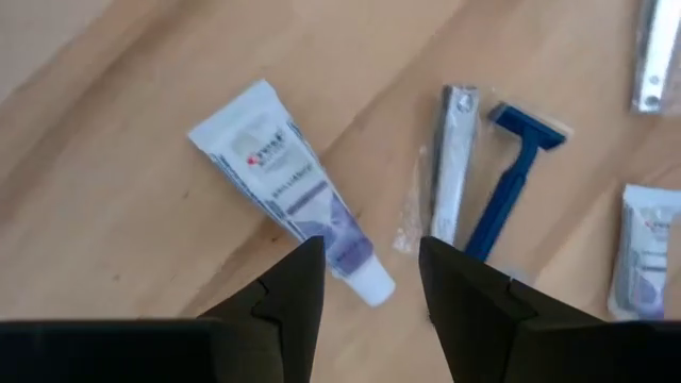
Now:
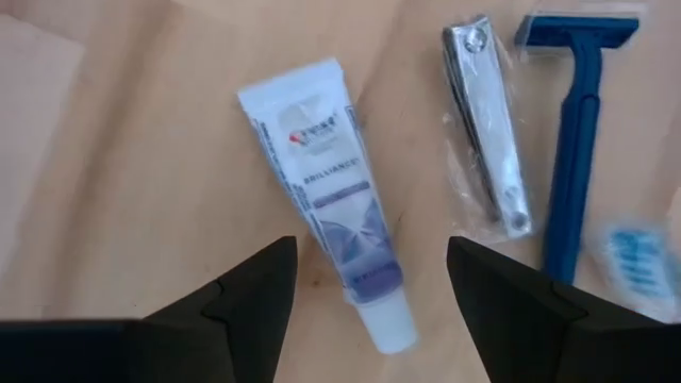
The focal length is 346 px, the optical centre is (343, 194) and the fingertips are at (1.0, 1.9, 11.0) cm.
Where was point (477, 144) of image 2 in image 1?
[436, 178]
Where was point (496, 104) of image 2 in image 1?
[461, 155]
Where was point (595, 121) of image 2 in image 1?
[517, 194]
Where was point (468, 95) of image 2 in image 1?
[445, 140]
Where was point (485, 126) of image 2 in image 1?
[447, 168]
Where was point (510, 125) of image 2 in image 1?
[463, 175]
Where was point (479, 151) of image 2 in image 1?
[435, 184]
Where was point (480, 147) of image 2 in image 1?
[437, 181]
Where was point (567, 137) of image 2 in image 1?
[497, 199]
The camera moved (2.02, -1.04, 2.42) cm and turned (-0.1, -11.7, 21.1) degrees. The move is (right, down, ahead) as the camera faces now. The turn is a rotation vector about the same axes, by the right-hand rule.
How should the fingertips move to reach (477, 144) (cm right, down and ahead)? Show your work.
Match in image 1: (436, 178)
Lens distortion: small
Corrected for the turn = (436, 178) rotated by (0.1, 11.7, -21.1) degrees = (502, 128)
Parallax in x = 502 - 477 = 25 px
Pixels from centre = 502 - 343 = 159 px
Depth = (focal length · move right - pixels from centre · move ahead) / parallax = (346 · 2.02 - 159 · 2.42) / 25 = (698.92 - 384.78) / 25 = 314.14 / 25 = 12.6 cm
Right of the camera = (x - centre x) · depth / focal length = (477 - 343) · 12.6 / 346 = 4.9 cm
Down from the camera = (y - centre y) · depth / focal length = (144 - 194) · 12.6 / 346 = -1.8 cm
From the fingertips = (right, down, depth) - fingertips = (4.9, -1.8, 12.6) - (1.0, 1.9, 11.0) = (3.9, -3.7, 1.6) cm
Between the fingers? no
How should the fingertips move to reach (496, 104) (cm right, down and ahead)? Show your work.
Match in image 1: (461, 155)
Lens distortion: small
Corrected for the turn = (461, 155) rotated by (0.1, 11.7, -21.1) degrees = (520, 94)
Parallax in x = 520 - 496 = 24 px
Pixels from centre = 520 - 343 = 177 px
Depth = (focal length · move right - pixels from centre · move ahead) / parallax = (346 · 2.02 - 177 · 2.42) / 24 = (698.92 - 428.34) / 24 = 270.58 / 24 = 11.3 cm
Right of the camera = (x - centre x) · depth / focal length = (496 - 343) · 11.3 / 346 = 5.0 cm
Down from the camera = (y - centre y) · depth / focal length = (104 - 194) · 11.3 / 346 = -2.9 cm
From the fingertips = (right, down, depth) - fingertips = (5.0, -2.9, 11.3) - (1.0, 1.9, 11.0) = (4.0, -4.8, 0.3) cm
Between the fingers? no
